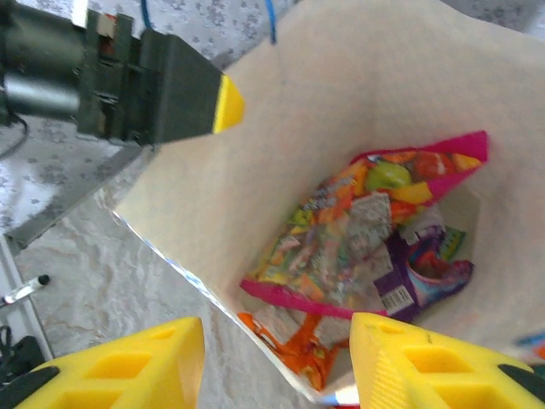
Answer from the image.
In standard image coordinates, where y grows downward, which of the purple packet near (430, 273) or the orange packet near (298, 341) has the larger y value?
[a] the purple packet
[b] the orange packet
[b]
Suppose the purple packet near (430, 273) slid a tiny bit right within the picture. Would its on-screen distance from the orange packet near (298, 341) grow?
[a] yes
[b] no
[a]
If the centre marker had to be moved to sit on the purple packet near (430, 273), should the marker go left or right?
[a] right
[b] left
[a]
